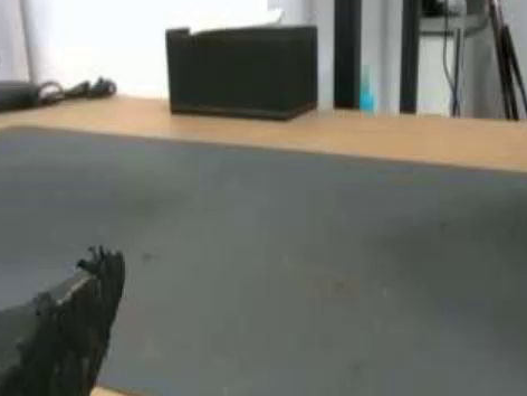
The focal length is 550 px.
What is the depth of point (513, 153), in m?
0.62
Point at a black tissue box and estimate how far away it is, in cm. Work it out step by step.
Position in the image: (245, 71)
Edges: (169, 75), (317, 72)
Apparent size = sqrt((317 - 169)^2 + (75 - 72)^2) = 148 px
True size ≈ 22.4 cm
Depth = focal length * true size / apparent size = 550 * 22.4 / 148 = 83.2 cm
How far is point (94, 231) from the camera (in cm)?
44.5
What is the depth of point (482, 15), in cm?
254.9
